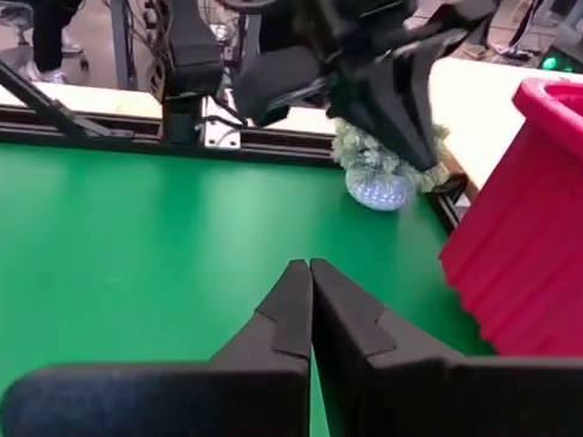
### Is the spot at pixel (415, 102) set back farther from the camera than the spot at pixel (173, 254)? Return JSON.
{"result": false}

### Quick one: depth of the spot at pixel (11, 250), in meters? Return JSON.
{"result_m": 0.382}

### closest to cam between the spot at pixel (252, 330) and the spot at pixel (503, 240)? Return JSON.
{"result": "spot at pixel (252, 330)"}

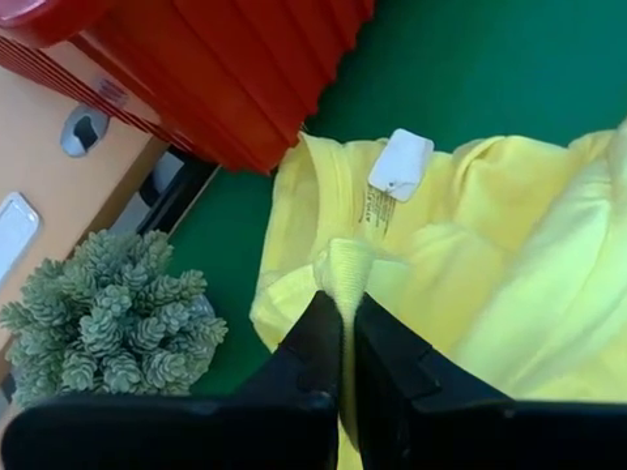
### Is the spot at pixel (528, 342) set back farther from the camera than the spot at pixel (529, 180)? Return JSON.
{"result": false}

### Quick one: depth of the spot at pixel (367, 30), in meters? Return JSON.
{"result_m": 0.390}

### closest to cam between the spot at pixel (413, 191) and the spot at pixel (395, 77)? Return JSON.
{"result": "spot at pixel (413, 191)"}

